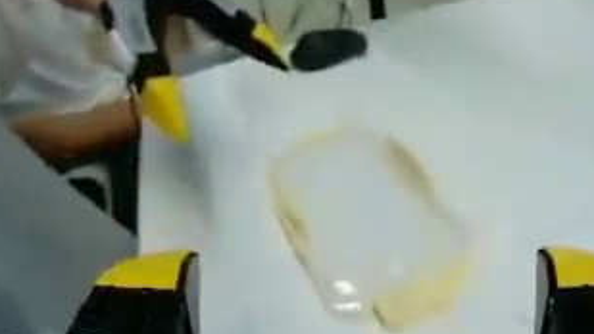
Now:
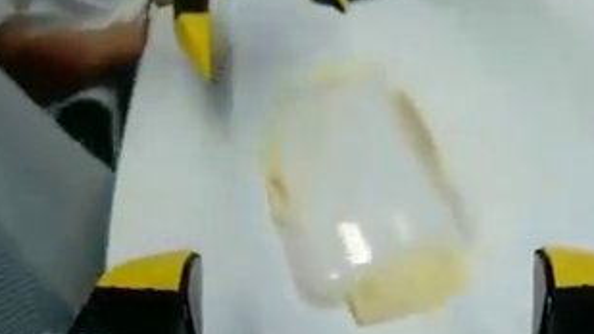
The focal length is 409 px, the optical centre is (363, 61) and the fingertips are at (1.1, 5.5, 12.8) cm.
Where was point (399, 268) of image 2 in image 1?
[410, 284]
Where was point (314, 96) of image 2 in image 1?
[310, 149]
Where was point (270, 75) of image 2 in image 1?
[265, 134]
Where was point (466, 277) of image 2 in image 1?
[472, 286]
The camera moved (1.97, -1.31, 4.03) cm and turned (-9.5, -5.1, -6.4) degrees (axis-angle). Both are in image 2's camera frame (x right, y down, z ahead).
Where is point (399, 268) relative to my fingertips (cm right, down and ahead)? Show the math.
Same point in image 1: (410, 284)
Lens distortion: too large to triangulate
Estimated depth ≈ 20.3 cm
Right of the camera ≈ 2.0 cm
Down from the camera ≈ 11.3 cm
From the fingertips = (right, down, depth) - fingertips = (2.0, 11.3, 20.3) - (1.1, 5.5, 12.8) = (0.9, 5.8, 7.5) cm
Between the fingers? no
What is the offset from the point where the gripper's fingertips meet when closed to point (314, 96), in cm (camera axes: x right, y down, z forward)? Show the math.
Same point in image 1: (310, 149)
Lens distortion: small
Without the rotation = (310, 149) rotated by (9.5, 5.1, 6.4) degrees = (342, 75)
Parallax in x = 342 - 314 = 28 px
Pixels from centre = 342 - 363 = -21 px
Depth = (focal length · move right - pixels from centre · move ahead) / parallax = (409 · 1.97 - (-21) · 4.03) / 28 = (805.73 - (-84.63)) / 28 = 890.36 / 28 = 31.8 cm
Right of the camera = (x - centre x) · depth / focal length = (314 - 363) · 31.8 / 409 = -3.8 cm
Down from the camera = (y - centre y) · depth / focal length = (96 - 61) · 31.8 / 409 = 2.7 cm
From the fingertips = (right, down, depth) - fingertips = (-3.8, 2.7, 31.8) - (1.1, 5.5, 12.8) = (-4.9, -2.8, 19.0) cm
Between the fingers? no
